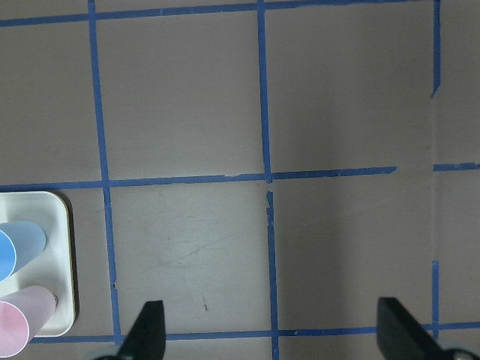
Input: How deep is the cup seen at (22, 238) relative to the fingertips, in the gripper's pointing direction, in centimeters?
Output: 29.8 cm
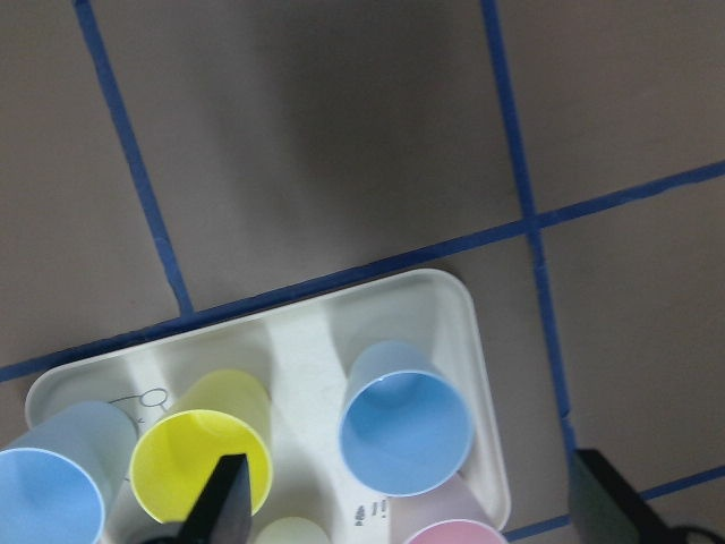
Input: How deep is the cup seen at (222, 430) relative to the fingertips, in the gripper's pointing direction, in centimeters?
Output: 18.4 cm
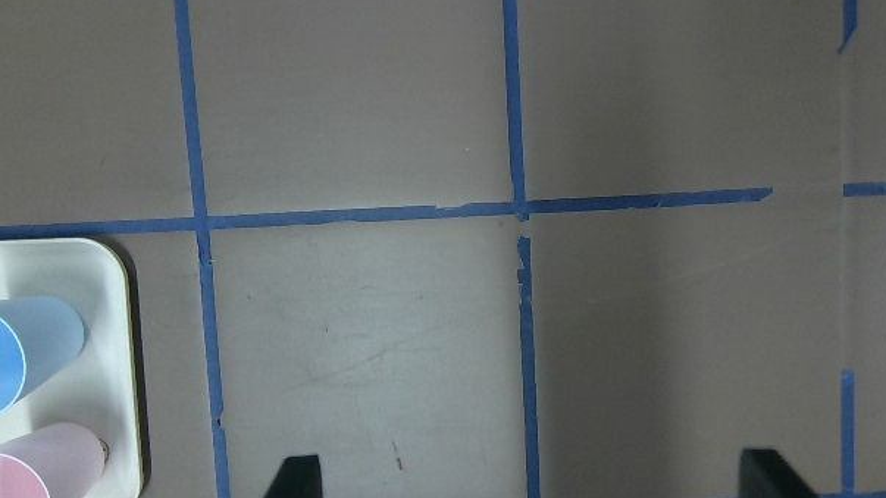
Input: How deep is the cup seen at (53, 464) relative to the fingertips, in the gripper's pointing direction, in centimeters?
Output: 28.5 cm
